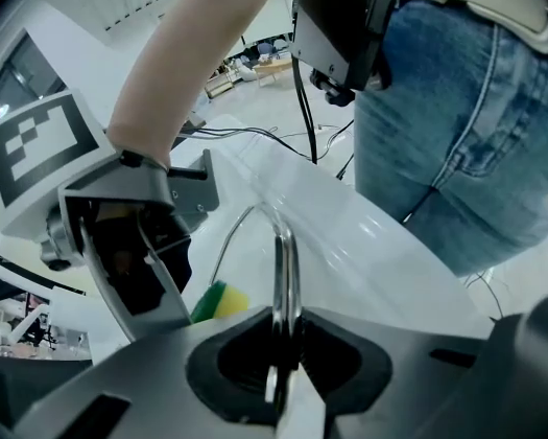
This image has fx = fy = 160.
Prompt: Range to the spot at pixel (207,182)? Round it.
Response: Roughly 13 centimeters.

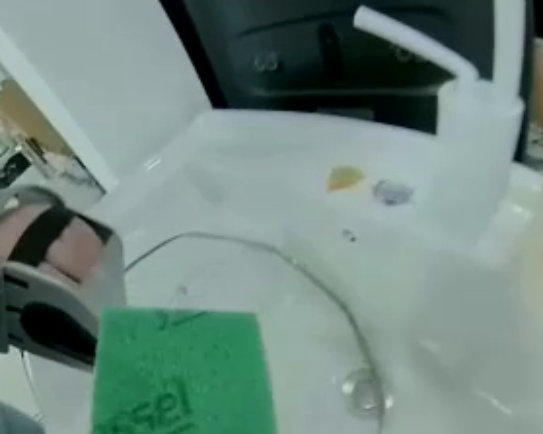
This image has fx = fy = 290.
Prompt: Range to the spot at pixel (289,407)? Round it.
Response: Roughly 29 centimeters.

